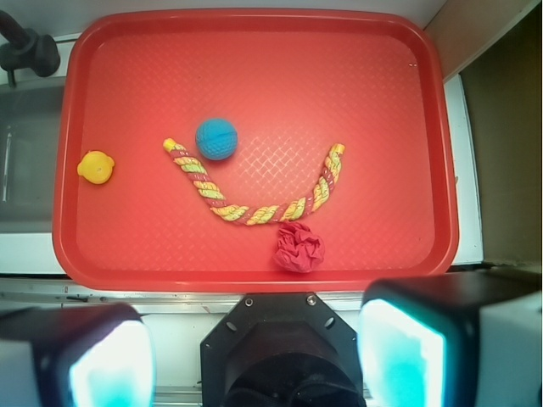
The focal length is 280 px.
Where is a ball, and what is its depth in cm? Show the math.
Pixel: (217, 139)
Edge pixels: (217, 118), (217, 160)
Size in pixels = 160 - 118 = 42 px
True size: about 3.8 cm
Depth = focal length * true size / size in pixels = 280 * 3.8 / 42 = 25.3 cm
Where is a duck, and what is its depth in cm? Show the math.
Pixel: (96, 166)
Edge pixels: (82, 159), (111, 176)
Size in pixels = sqrt((111 - 82)^2 + (176 - 159)^2) = 34 px
True size: about 3.1 cm
Depth = focal length * true size / size in pixels = 280 * 3.1 / 34 = 25.5 cm
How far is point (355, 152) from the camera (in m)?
0.295
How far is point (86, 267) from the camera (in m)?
0.268
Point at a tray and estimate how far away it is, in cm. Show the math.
Pixel: (254, 50)
Edge pixels: (58, 151), (450, 151)
Size in pixels = 450 - 58 = 392 px
True size: about 40.8 cm
Depth = focal length * true size / size in pixels = 280 * 40.8 / 392 = 29.1 cm
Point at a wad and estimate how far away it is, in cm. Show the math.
Pixel: (298, 248)
Edge pixels: (276, 243), (324, 252)
Size in pixels = sqrt((324 - 276)^2 + (252 - 243)^2) = 49 px
True size: about 4.3 cm
Depth = focal length * true size / size in pixels = 280 * 4.3 / 49 = 24.6 cm
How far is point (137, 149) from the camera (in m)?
0.286
